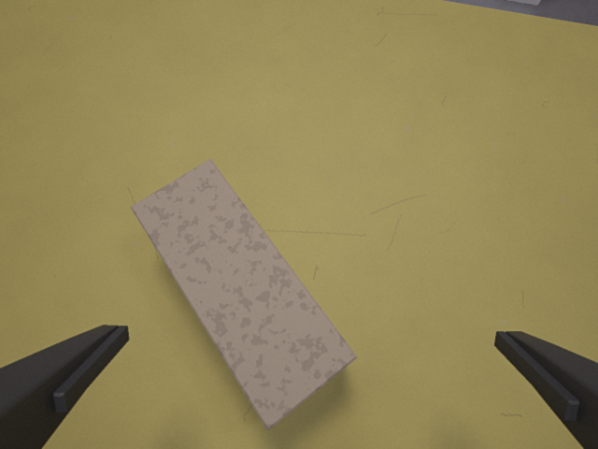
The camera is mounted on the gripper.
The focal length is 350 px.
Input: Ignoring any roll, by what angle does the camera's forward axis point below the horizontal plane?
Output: 70°
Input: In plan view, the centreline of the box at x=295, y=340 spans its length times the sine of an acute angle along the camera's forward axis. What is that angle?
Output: 54°
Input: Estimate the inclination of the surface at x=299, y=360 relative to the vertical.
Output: 90°
